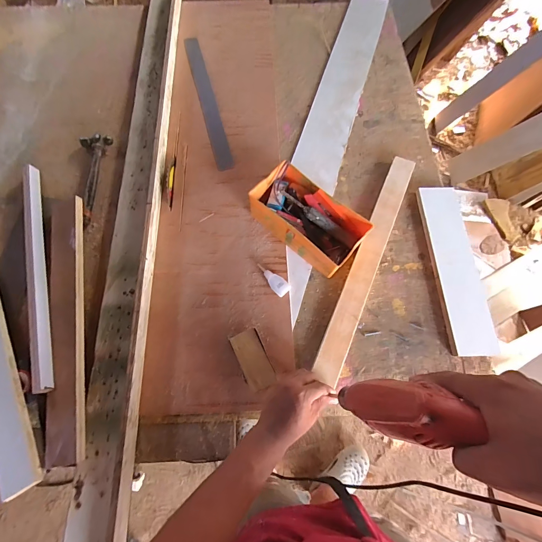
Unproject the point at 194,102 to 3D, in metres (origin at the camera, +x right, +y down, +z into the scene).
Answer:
(-0.207, -0.457, 0.830)

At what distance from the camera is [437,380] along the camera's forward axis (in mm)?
301

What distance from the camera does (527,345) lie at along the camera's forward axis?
124.0cm

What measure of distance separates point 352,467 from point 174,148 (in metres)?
1.275

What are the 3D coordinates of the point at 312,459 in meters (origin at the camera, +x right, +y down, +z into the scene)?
(0.171, 0.769, 1.246)

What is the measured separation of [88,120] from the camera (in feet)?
2.624

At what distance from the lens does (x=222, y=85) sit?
844 mm

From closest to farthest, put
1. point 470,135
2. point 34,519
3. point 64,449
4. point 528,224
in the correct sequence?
point 64,449
point 34,519
point 528,224
point 470,135

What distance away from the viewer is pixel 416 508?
1.183 metres

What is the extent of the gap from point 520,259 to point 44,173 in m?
1.903

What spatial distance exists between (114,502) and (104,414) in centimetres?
13.6

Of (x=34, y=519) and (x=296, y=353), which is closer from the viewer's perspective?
(x=296, y=353)

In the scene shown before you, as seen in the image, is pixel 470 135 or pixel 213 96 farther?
pixel 470 135

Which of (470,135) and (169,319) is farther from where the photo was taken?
(470,135)

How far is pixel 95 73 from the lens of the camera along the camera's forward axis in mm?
854

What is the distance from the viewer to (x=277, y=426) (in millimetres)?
474

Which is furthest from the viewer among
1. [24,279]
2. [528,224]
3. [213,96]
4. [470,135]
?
[470,135]

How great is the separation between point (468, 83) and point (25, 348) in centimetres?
250.4

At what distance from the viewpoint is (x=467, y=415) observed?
0.831 ft

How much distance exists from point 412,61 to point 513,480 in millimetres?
2244

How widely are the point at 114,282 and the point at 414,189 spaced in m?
0.704

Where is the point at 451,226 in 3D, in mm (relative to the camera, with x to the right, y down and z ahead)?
(391, -97, 663)

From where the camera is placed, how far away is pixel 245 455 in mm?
446
